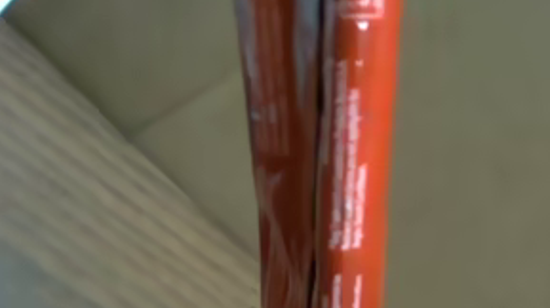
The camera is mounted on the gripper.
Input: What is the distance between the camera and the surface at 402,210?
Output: 27.9 cm
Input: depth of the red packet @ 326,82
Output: 8.1 cm
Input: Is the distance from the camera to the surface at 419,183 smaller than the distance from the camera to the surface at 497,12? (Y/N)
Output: N
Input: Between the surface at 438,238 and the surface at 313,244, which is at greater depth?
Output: The surface at 438,238
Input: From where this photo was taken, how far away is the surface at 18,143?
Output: 24.9 cm
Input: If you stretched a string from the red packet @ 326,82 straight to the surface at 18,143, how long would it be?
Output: 19.9 cm
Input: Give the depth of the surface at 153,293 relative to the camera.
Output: 26.8 cm
